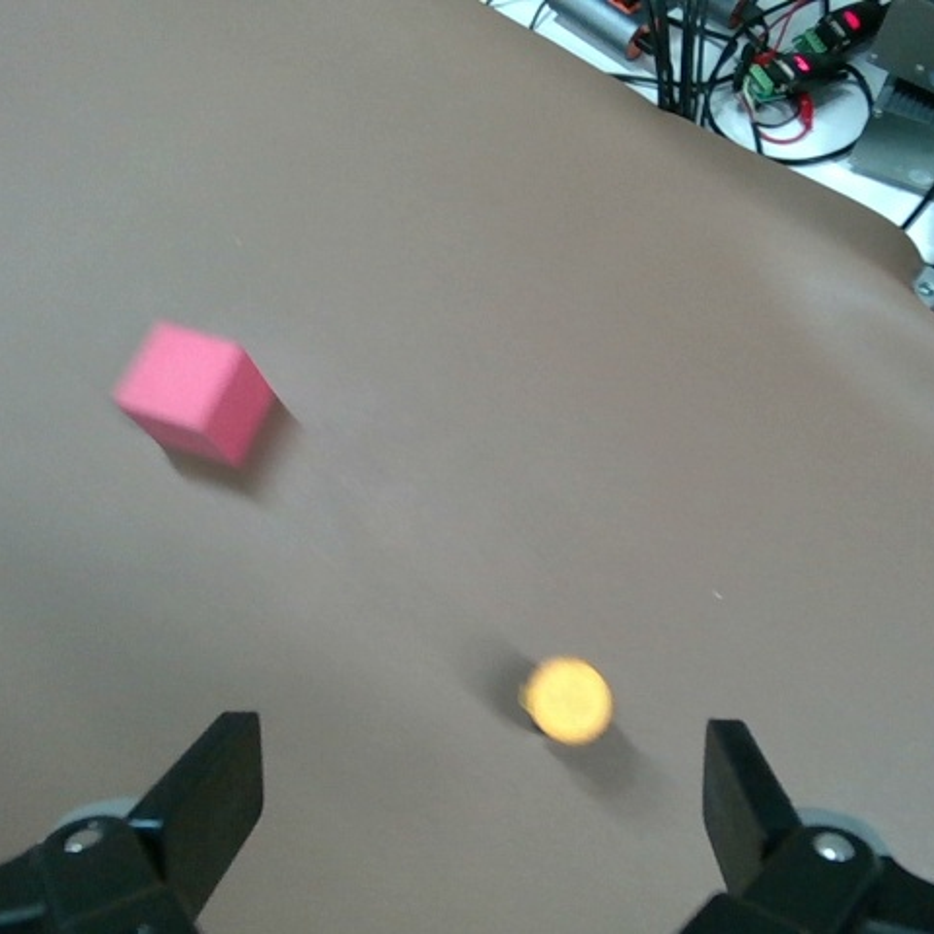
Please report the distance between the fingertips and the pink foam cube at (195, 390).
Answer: 14.2 in
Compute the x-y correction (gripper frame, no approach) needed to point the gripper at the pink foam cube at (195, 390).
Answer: 7.5 in to the left, then 3.5 in up
